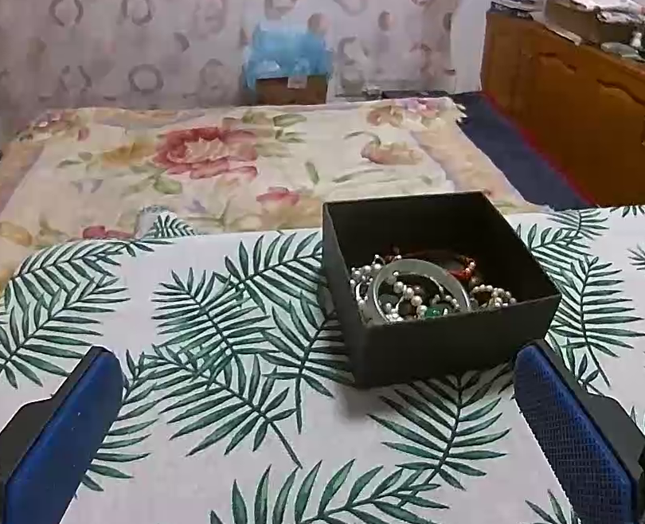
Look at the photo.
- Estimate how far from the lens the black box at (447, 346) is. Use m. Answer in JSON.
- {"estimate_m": 0.277}
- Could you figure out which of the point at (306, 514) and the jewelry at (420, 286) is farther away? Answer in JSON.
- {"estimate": "jewelry at (420, 286)"}
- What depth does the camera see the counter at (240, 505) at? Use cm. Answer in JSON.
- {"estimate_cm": 22.8}
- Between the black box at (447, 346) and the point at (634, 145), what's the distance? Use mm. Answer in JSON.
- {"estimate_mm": 1509}
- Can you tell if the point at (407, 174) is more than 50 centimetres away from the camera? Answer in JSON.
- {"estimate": true}
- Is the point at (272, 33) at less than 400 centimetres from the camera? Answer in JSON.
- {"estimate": true}
